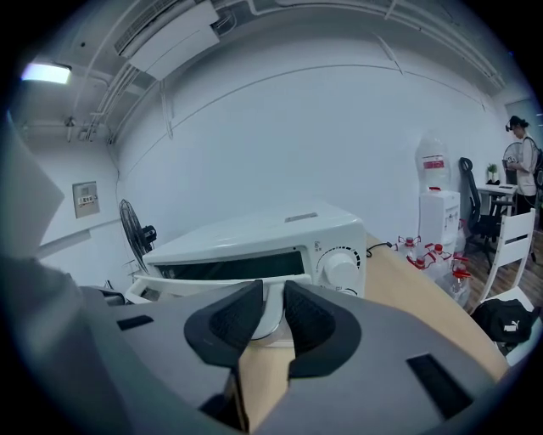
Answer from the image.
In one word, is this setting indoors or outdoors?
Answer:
Indoors
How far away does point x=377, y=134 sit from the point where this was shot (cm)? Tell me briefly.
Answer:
77.1 cm.
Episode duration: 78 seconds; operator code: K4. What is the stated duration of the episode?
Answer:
The stated duration of the episode is 78 seconds.
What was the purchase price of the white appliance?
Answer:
It cannot be determined from the photo.
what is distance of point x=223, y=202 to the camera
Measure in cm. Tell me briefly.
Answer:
It's 115.3 cm away.
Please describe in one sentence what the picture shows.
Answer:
A gripper with dark fingers is positioned in front of a white oven-like appliance on a light-coloured surface, with a fan, plastic bottles, chairs and a standing person elsewhere in the room.
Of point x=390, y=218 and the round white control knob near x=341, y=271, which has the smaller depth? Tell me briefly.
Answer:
It looks like the round white control knob near x=341, y=271 is nearer.
